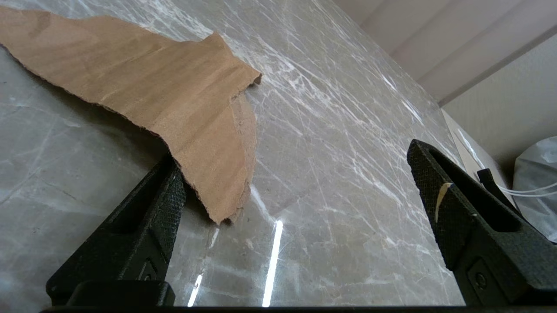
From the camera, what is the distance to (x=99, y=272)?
6.1 cm

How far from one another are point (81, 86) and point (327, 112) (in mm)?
165

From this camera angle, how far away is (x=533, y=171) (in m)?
0.504

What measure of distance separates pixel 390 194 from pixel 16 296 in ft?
0.701

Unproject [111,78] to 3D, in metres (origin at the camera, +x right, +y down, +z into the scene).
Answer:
(-0.070, -0.033, 0.116)

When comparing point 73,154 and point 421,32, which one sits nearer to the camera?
point 73,154

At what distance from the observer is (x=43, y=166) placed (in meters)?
0.089

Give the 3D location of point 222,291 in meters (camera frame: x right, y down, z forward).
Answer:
(-0.021, 0.050, 0.103)

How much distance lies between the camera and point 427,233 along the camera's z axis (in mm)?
225

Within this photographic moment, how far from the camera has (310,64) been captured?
256 mm

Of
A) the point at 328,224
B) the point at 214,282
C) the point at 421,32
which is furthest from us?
the point at 421,32

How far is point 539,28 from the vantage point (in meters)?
0.406

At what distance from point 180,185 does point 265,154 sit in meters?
0.063

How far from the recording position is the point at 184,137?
4.47 inches

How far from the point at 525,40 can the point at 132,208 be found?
1.853ft

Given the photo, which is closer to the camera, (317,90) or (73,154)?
(73,154)

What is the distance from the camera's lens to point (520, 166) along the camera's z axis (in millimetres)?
535

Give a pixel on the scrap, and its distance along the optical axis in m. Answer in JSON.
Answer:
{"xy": [144, 86], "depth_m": 0.119}
